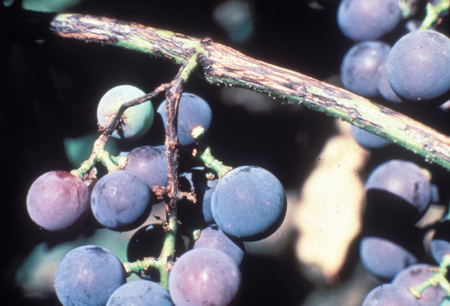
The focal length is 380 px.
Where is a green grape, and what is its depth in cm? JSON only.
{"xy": [130, 116], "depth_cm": 9.1}
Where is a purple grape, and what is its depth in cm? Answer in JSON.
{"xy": [249, 203], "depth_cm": 8.3}
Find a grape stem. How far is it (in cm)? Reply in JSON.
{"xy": [172, 177], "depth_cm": 8.0}
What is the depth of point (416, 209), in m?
0.095
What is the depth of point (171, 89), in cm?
8.0
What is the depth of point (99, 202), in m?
0.083
